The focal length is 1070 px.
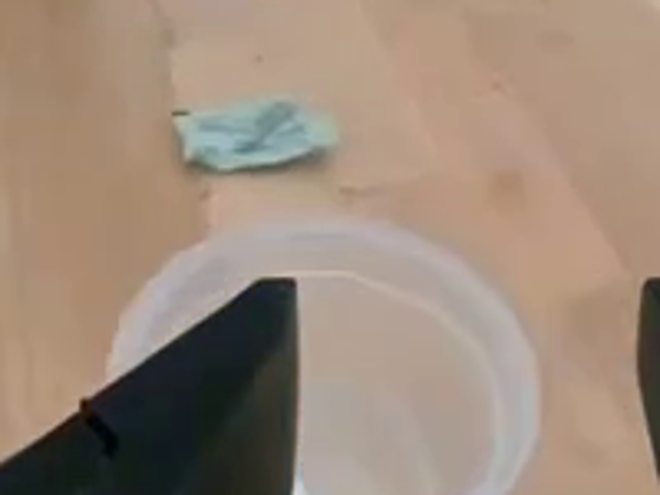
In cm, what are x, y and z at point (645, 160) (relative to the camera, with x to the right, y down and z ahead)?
(12.6, -3.5, 42.2)

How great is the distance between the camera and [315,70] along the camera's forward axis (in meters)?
0.44

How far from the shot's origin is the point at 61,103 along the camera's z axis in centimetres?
41.5

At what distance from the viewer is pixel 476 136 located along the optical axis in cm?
42.2

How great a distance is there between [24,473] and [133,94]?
1.205 feet

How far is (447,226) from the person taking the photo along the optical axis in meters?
0.39

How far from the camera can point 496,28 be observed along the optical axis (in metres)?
0.48

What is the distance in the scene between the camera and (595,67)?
464 millimetres

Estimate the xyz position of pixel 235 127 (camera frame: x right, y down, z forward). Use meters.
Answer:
(-0.036, -0.047, 0.413)

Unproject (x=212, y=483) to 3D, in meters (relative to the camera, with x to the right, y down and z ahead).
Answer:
(-0.008, 0.015, 0.072)

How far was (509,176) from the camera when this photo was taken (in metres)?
0.41

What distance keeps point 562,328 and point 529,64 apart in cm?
15.1

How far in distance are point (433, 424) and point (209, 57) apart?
204mm

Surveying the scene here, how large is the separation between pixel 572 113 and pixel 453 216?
0.09 meters

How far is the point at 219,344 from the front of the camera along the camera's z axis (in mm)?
89

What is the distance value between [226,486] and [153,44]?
390 mm

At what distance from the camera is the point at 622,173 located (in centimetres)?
41.4

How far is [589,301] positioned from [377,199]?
0.275ft
